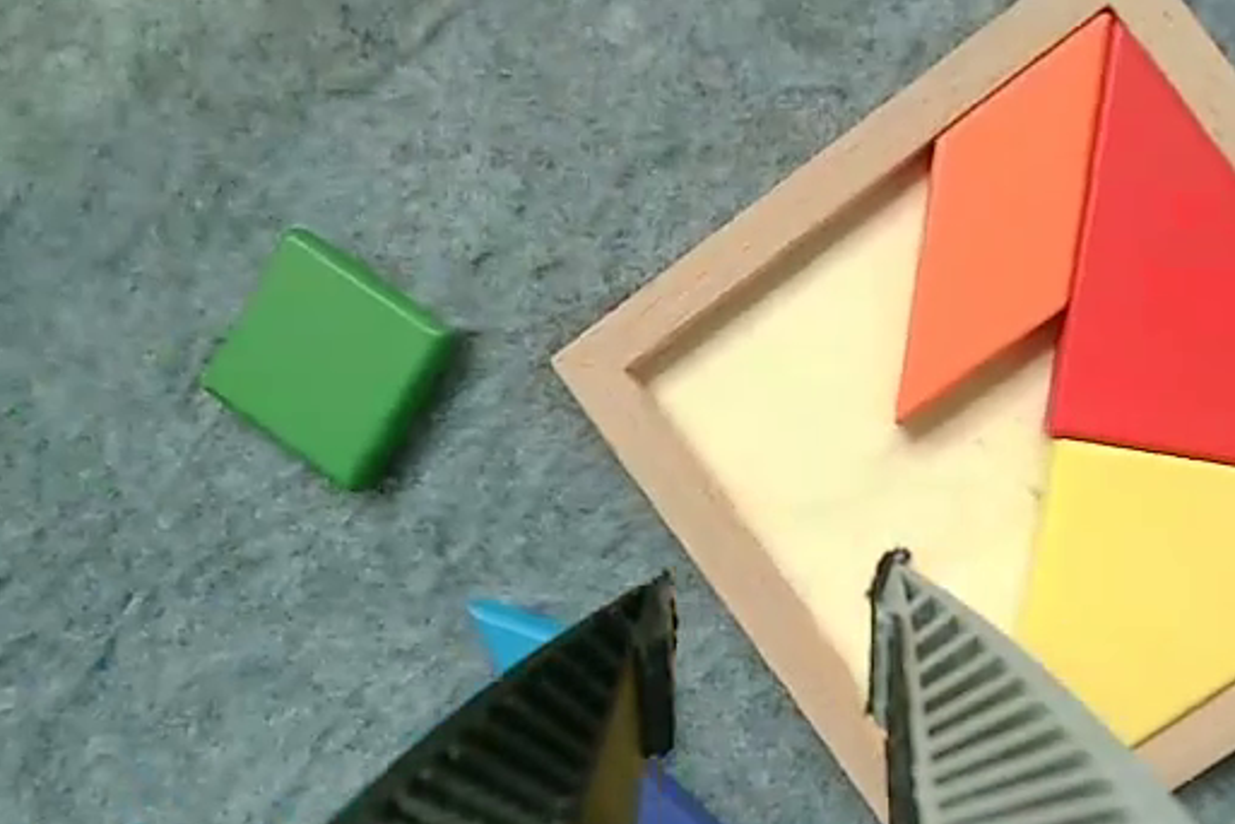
If the image's left-right axis were kept as is, which side of the green square would the red triangle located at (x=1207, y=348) be on: left or right?
Answer:
right
Suppose the red triangle is rotated so it points at the green square. Does it then point right or left in the camera's view?
Answer:
left
